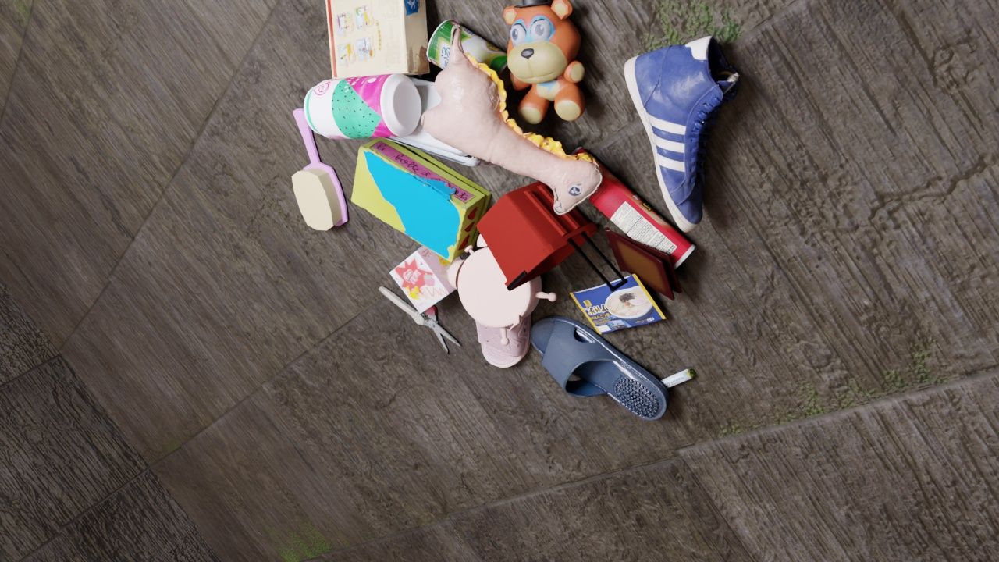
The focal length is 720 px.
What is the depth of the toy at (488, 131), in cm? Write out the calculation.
Opposite edges: (451, 36), (598, 186)
Physical size across the line of sight: about 28.3 cm
Size in the image = sqrt((598 - 451)^2 + (186 - 36)^2) = 210 px
Distance from the camera = focal length * physical size / size in the image = 720 * 28.3 / 210 = 97.0 cm
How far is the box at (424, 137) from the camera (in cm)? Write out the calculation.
Opposite edges: (390, 137), (474, 166)
Physical size across the line of sight: about 13.6 cm
Size in the image = sqrt((474 - 390)^2 + (166 - 137)^2) = 89 px
Distance from the camera = focal length * physical size / size in the image = 720 * 13.6 / 89 = 110.0 cm
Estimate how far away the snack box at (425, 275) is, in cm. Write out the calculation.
Opposite edges: (407, 256), (439, 301)
Physical size across the line of sight: about 9.7 cm
Size in the image = sqrt((439 - 407)^2 + (301 - 256)^2) = 55 px
Distance from the camera = focal length * physical size / size in the image = 720 * 9.7 / 55 = 127.0 cm
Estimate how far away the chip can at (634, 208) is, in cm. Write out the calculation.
Opposite edges: (574, 152), (690, 254)
Physical size across the line of sight: about 21.8 cm
Size in the image = sqrt((690 - 574)^2 + (254 - 152)^2) = 154 px
Distance from the camera = focal length * physical size / size in the image = 720 * 21.8 / 154 = 101.9 cm
